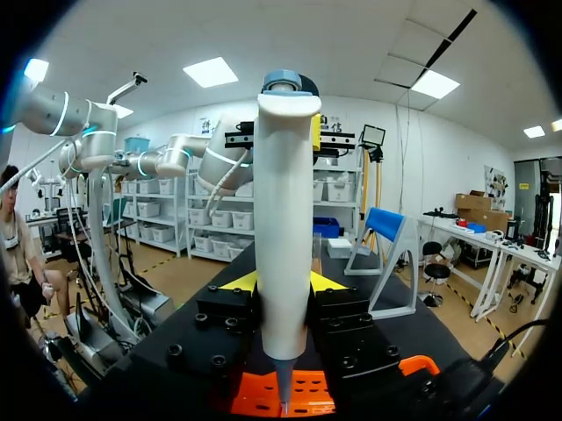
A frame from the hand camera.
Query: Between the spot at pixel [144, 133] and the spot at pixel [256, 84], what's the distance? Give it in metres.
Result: That's roughly 2.91 m.
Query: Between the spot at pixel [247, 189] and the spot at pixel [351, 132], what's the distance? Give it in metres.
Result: That's roughly 1.76 m.
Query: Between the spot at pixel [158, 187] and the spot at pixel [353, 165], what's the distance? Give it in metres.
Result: That's roughly 3.17 m.
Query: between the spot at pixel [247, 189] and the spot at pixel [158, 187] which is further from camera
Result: I'd go with the spot at pixel [158, 187].
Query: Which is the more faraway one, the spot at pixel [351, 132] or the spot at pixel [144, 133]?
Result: The spot at pixel [144, 133] is farther.
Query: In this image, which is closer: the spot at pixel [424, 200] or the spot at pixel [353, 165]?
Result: The spot at pixel [353, 165].
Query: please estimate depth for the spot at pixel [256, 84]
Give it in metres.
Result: 2.33 m.
